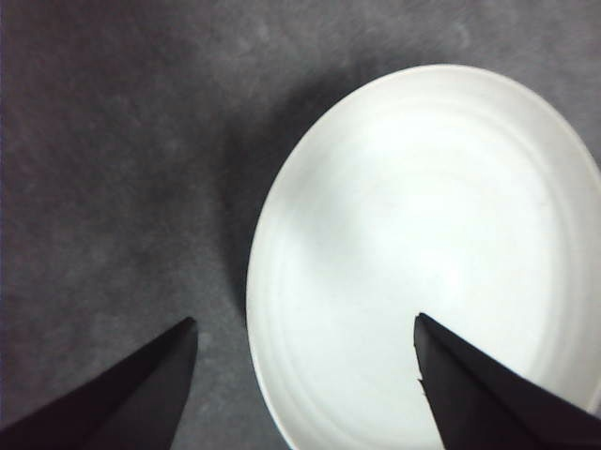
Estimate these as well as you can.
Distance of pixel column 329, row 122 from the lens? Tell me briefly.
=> Depth: 20 centimeters.
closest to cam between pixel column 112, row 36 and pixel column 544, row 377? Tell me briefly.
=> It looks like pixel column 112, row 36 is nearer.
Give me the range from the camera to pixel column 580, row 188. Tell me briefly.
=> About 24 centimeters from the camera.
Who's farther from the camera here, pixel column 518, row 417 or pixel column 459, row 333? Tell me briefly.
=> My answer is pixel column 459, row 333.
